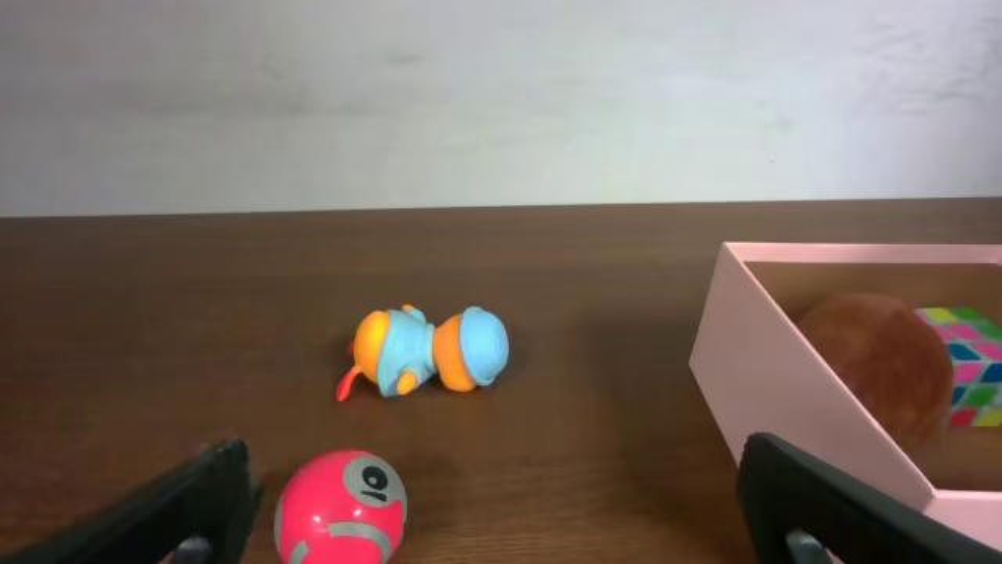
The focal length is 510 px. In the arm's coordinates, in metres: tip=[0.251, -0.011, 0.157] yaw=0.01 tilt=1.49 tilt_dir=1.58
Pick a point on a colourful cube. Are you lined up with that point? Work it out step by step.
Colourful cube: pixel (968, 334)
Going straight down, the gripper lands: below the image
Gap right in the image ~ 0.302 m
Gap up in the image ~ 0.198 m
Image right, in the arm's axes = (cos(yaw), sin(yaw)) = (cos(0.01), sin(0.01)) = (1.000, 0.010)
Image up, in the arm's axes = (-sin(yaw), cos(yaw)) = (-0.010, 1.000)
Move = gap right * image right + gap up * image up = 0.302 * (1.000, 0.010) + 0.198 * (-0.010, 1.000) = (0.300, 0.201) m
New position = tip + move = (0.251, -0.011) + (0.300, 0.201) = (0.551, 0.190) m
Length of the move = sqrt(0.300**2 + 0.201**2) = 0.361 m
Lined up (within 0.02 m)? 0.361 >= 0.02, so no
